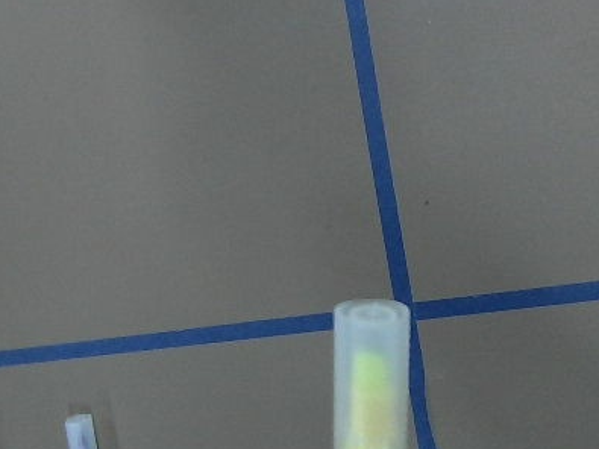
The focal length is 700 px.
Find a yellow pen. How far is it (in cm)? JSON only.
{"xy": [372, 329], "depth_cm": 14.4}
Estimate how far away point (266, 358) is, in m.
0.395
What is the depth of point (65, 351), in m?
0.420
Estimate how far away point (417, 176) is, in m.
0.371
